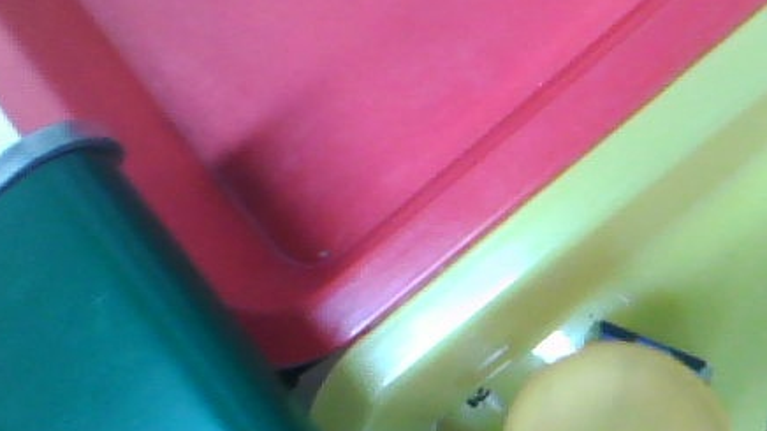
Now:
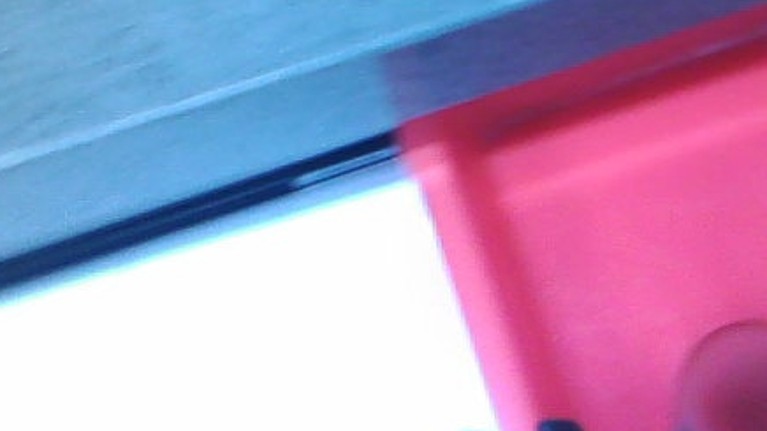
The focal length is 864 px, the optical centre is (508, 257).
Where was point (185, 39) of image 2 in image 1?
out of view
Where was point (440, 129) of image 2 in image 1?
out of view
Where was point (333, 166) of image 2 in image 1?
out of view
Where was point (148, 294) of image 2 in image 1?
out of view
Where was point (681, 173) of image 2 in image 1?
out of view
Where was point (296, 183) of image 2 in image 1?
out of view
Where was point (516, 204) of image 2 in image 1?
out of view
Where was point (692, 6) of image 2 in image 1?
out of view
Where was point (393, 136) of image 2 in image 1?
out of view
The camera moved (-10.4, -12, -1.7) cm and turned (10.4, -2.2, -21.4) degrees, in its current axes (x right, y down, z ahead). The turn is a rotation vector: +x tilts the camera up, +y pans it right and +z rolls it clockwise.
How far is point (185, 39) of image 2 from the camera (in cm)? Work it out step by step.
In image 1: out of view, so can't triangulate
Depth by eye ≈ 22.0 cm
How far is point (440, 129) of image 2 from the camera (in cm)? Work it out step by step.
In image 1: out of view, so can't triangulate
Depth by eye ≈ 27.7 cm
